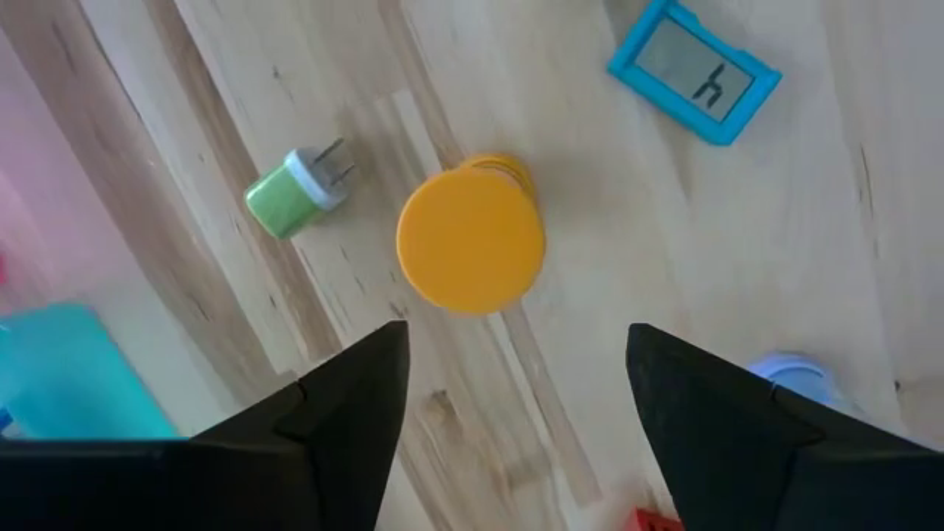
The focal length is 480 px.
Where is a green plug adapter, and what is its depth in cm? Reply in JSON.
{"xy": [295, 192], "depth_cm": 21.1}
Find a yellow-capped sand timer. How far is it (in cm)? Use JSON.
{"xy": [471, 235], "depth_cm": 13.8}
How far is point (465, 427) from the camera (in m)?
0.269
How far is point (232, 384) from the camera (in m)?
0.275
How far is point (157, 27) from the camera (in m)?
0.224
